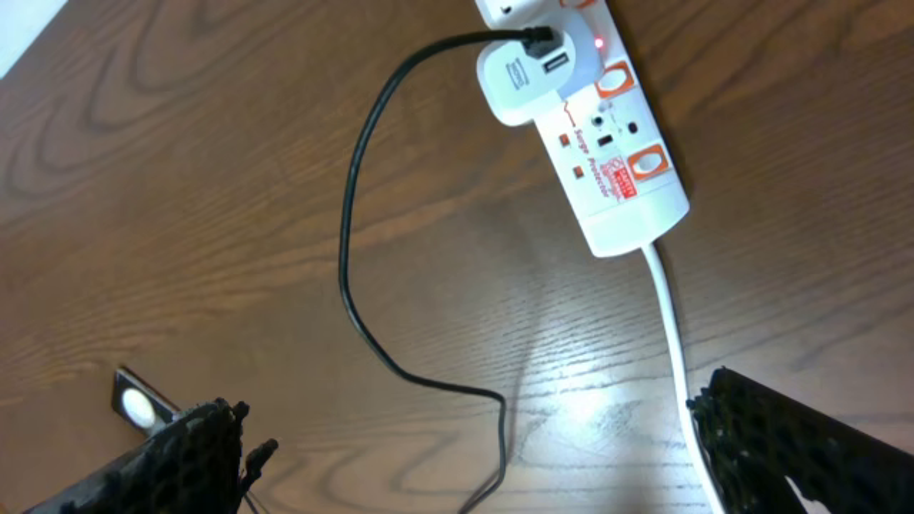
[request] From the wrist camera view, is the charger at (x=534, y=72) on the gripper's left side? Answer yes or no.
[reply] no
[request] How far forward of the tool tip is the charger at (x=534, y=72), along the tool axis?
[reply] Roughly 8.1 inches.
